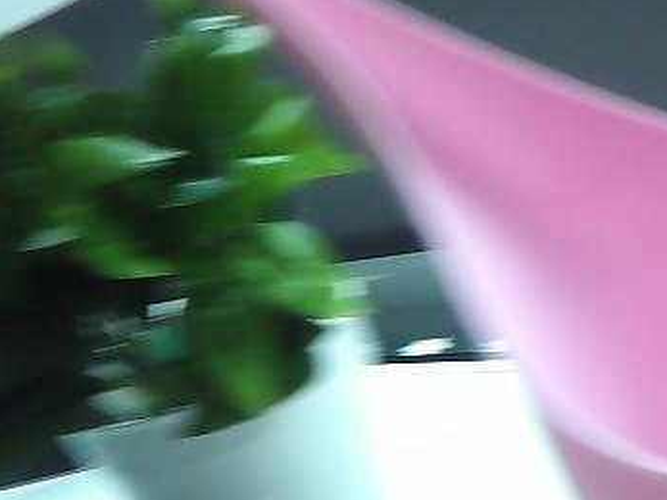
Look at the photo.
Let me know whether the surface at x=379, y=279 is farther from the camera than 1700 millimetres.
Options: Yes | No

No

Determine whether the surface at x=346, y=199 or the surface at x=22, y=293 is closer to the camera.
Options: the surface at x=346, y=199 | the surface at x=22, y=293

the surface at x=22, y=293

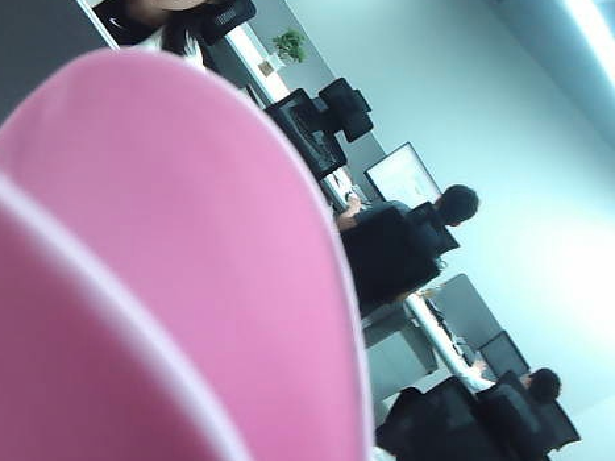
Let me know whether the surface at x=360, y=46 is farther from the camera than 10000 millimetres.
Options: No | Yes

No

